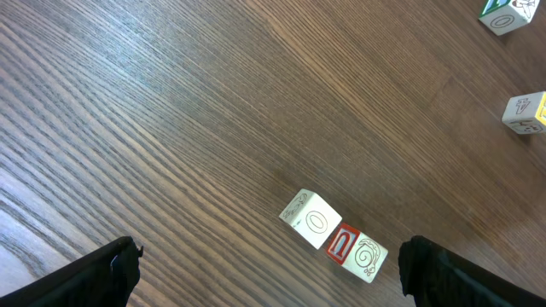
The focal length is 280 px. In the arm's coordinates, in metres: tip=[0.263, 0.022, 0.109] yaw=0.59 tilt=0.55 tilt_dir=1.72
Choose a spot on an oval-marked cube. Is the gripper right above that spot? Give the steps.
Oval-marked cube: at (507, 14)
Spot straight below the gripper: (232, 203)
Error right in the picture ≈ 0.253 m
Error up in the picture ≈ 0.176 m
Picture right, in the arm's axes = (cos(yaw), sin(yaw)) = (cos(0.59), sin(0.59)) = (0.831, 0.556)
Picture up, in the arm's axes = (-sin(yaw), cos(yaw)) = (-0.556, 0.831)
Move = error right · picture right + error up · picture up = 0.253 · (0.831, 0.556) + 0.176 · (-0.556, 0.831) = (0.112, 0.287) m
Target = tip + move = (0.263, 0.022) + (0.112, 0.287) = (0.375, 0.309) m
Length of the move = √(0.112² + 0.287²) = 0.308 m
Lined up (within 0.02 m)? 0.308 ≥ 0.02, so no
